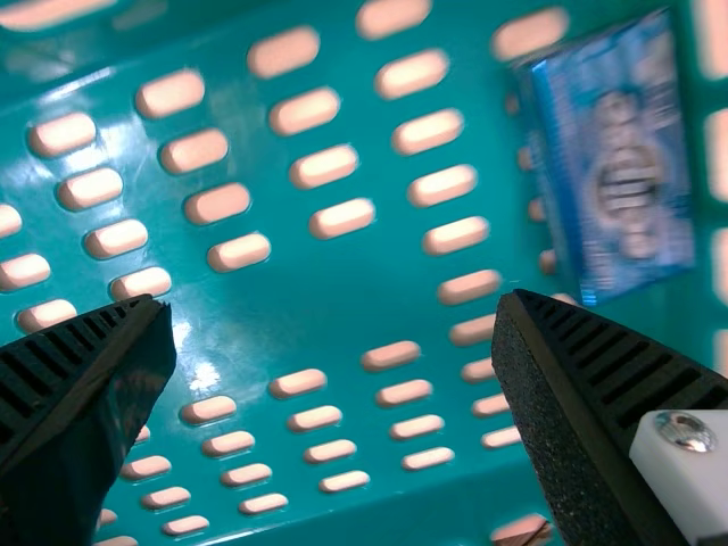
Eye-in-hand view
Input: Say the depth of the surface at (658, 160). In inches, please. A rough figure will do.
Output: Close to 5 in.
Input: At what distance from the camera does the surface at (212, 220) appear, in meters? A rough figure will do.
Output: Its depth is about 0.15 m.
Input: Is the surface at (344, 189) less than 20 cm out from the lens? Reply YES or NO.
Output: YES
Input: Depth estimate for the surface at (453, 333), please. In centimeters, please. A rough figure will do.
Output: The camera is 17 cm from the surface at (453, 333).
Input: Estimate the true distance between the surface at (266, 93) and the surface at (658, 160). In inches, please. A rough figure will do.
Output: approx 5 in
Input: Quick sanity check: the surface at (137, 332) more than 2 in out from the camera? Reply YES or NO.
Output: YES
